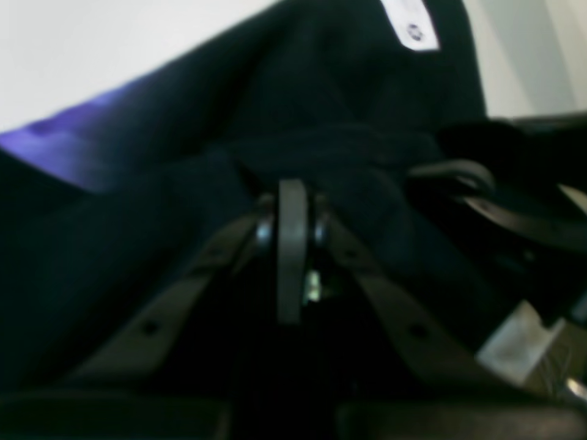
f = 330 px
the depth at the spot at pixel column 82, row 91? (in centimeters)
14.3 cm
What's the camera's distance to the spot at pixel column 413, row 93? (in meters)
0.225 m
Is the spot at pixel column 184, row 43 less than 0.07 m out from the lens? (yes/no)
no
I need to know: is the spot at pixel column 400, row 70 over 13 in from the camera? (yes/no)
no
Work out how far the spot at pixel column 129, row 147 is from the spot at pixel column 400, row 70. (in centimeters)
17.6 cm
